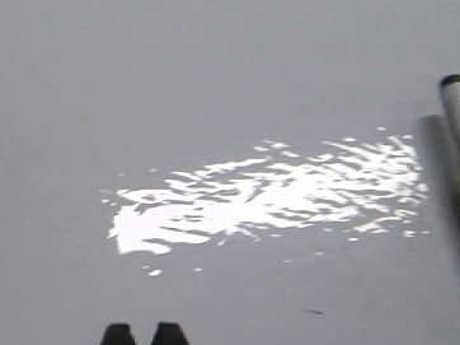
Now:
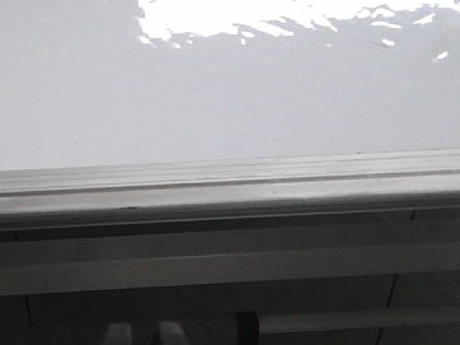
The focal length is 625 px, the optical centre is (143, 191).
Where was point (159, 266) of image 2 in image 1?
out of view
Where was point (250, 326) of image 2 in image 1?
out of view
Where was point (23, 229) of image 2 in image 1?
out of view
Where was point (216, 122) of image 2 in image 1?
out of view
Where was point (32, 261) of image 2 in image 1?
out of view
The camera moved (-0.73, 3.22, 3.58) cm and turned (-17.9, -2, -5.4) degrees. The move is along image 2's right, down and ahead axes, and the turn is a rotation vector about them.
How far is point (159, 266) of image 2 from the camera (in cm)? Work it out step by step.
In image 1: out of view, so can't triangulate
Estimated depth: about 27.7 cm
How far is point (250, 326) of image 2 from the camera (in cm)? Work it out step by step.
In image 1: out of view, so can't triangulate
Estimated depth: about 35.6 cm
